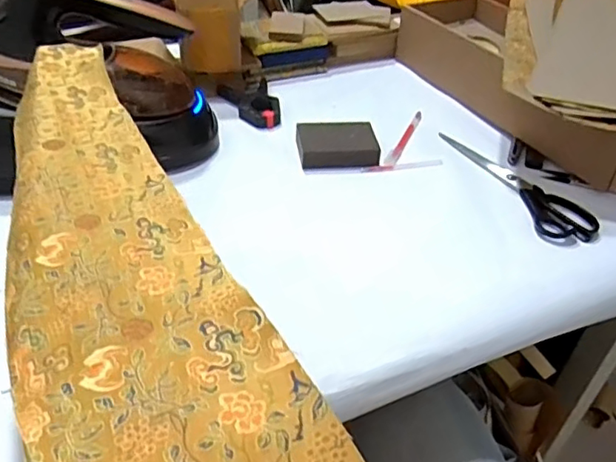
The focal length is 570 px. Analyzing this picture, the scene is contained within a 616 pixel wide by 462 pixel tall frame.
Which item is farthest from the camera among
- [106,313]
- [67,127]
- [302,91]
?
[302,91]

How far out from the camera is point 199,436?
0.834 ft

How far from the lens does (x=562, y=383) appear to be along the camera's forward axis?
2.986ft

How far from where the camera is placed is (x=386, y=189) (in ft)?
2.28

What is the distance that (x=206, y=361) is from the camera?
11.04 inches

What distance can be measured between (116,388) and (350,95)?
659 millimetres

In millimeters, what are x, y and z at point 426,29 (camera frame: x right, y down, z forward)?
(180, -306, 859)

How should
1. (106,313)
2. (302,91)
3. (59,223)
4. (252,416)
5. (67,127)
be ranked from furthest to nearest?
1. (302,91)
2. (67,127)
3. (59,223)
4. (106,313)
5. (252,416)

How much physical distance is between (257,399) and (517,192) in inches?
19.98

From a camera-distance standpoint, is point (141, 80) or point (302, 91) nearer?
point (141, 80)

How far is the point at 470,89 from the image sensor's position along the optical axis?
32.05 inches

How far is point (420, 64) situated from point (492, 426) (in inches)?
22.82

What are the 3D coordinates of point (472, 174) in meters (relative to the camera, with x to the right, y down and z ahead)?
(0.205, -0.070, 0.699)

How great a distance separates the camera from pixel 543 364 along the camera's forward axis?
110.3cm

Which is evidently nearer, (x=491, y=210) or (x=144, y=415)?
(x=144, y=415)

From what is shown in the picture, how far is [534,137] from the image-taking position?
726 mm

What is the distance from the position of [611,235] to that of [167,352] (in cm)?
53.3

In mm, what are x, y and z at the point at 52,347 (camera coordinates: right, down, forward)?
(-129, 59, 296)

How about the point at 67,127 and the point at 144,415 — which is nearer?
the point at 144,415

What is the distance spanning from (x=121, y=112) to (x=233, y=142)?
11.27 inches

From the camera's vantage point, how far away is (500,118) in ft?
2.55

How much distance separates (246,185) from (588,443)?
3.179 feet

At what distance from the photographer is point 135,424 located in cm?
26.0
